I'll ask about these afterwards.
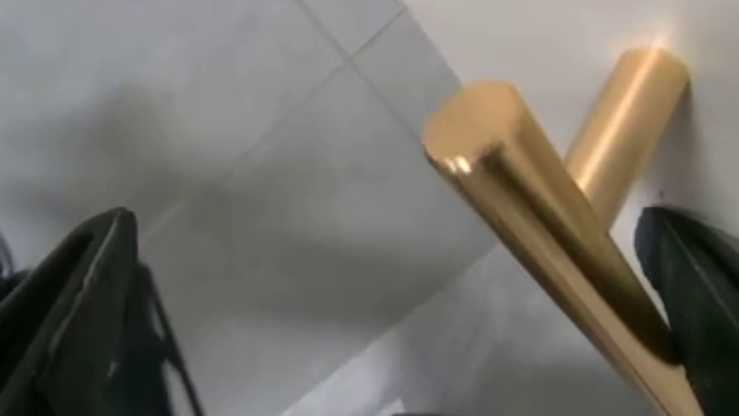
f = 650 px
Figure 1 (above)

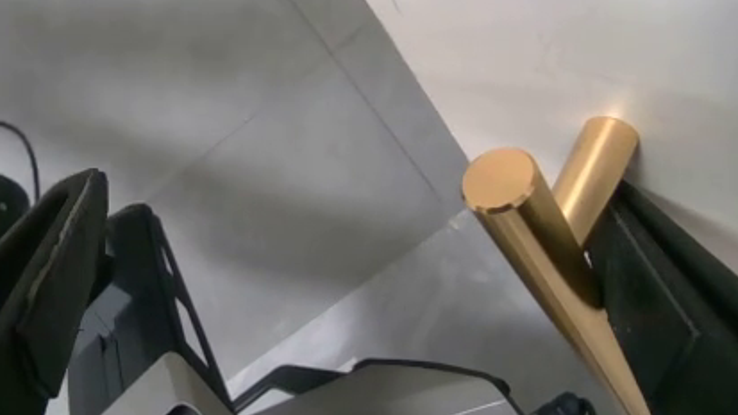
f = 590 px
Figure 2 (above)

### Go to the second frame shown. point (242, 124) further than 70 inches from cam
No.

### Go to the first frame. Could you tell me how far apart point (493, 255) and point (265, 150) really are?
14.5 inches.

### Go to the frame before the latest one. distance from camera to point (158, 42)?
24.6 inches.

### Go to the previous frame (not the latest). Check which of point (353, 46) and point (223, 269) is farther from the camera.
Point (223, 269).

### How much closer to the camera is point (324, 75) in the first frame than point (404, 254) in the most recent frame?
11.0 inches.

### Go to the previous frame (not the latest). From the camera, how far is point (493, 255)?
35.8 inches.

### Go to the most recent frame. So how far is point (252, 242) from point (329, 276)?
6.1 inches.

